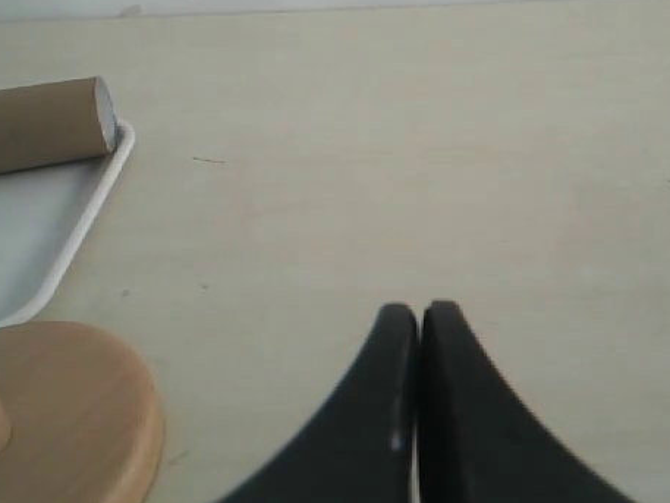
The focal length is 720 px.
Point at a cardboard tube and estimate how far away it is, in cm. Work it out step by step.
Location: (57, 122)
Opposite edges: (28, 87), (39, 166)
Size in pixels = sqrt((39 - 28)**2 + (166 - 87)**2) = 80 px
Physical size ~ 4.8 cm
Depth = focal length * physical size / size in pixels = 720 * 4.8 / 80 = 43.2 cm
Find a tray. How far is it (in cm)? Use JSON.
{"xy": [25, 222], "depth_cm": 41.5}
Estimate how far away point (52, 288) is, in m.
0.365
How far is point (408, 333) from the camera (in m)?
0.103
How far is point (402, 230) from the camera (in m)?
0.401
